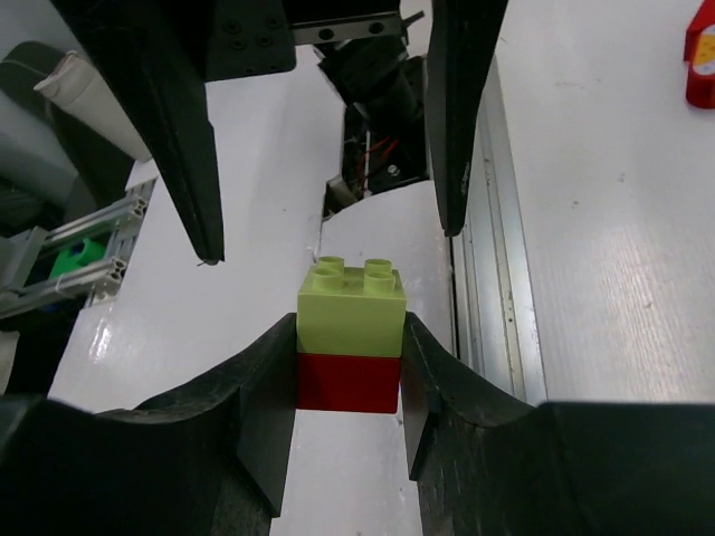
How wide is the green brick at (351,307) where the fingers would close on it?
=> 3.1 centimetres.
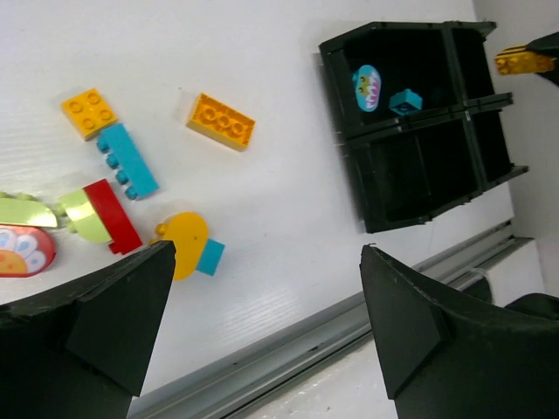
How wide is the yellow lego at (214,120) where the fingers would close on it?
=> 3.5 centimetres.
